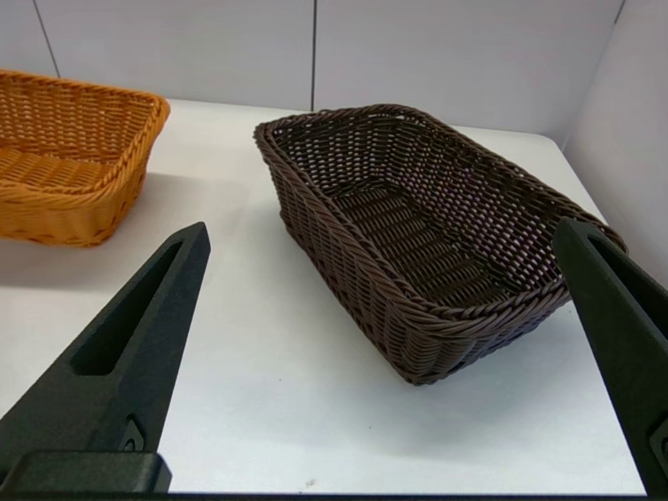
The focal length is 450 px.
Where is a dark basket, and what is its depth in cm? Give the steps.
Position in the image: (422, 229)
Endpoints: (326, 284), (490, 151)
Size in pixels = √((490 − 326)² + (284 − 151)²) = 211 px
Physical size ≈ 19.4 cm
Depth = focal length × physical size / size in pixels = 450 × 19.4 / 211 = 41.4 cm
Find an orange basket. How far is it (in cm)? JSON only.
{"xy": [12, 160], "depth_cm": 48.7}
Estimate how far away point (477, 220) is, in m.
0.422
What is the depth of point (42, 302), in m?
0.363
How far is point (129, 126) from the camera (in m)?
0.473
